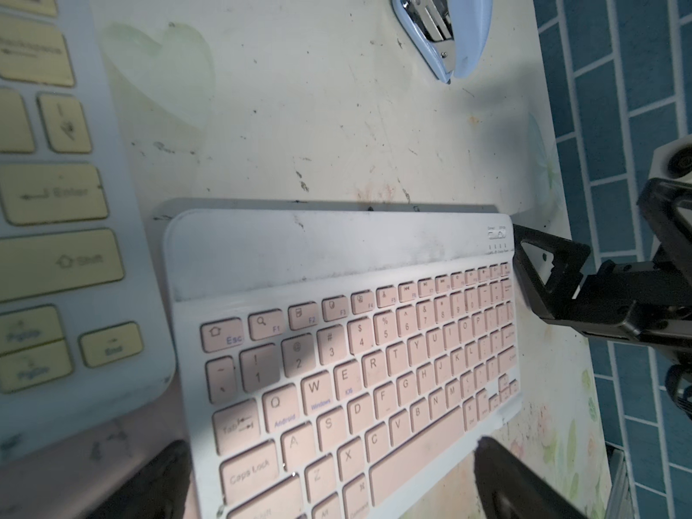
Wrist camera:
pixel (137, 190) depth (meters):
0.087
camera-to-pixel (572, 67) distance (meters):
0.373
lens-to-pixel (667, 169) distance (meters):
0.211
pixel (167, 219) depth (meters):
0.091
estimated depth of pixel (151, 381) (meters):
0.083
